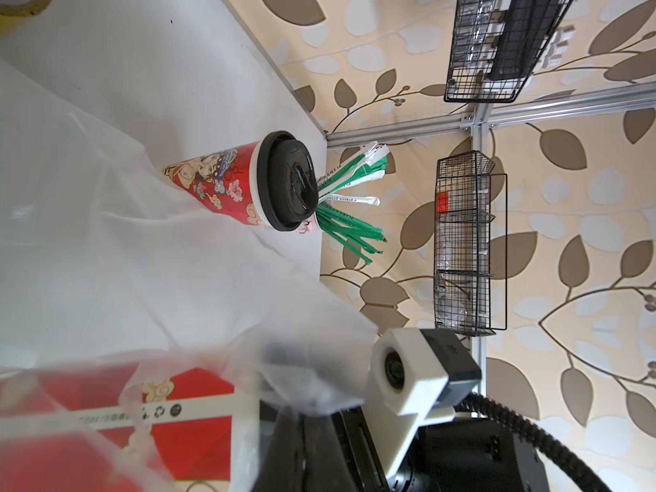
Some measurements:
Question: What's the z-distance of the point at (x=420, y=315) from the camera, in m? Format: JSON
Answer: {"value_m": 0.76}

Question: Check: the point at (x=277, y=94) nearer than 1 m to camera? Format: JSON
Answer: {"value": true}

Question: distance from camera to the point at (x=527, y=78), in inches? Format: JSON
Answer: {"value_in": 14}

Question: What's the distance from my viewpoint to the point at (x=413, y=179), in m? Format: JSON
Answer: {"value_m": 0.80}

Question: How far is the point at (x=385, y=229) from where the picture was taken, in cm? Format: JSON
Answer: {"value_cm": 81}

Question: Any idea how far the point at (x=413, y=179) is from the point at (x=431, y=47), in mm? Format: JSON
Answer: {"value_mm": 320}

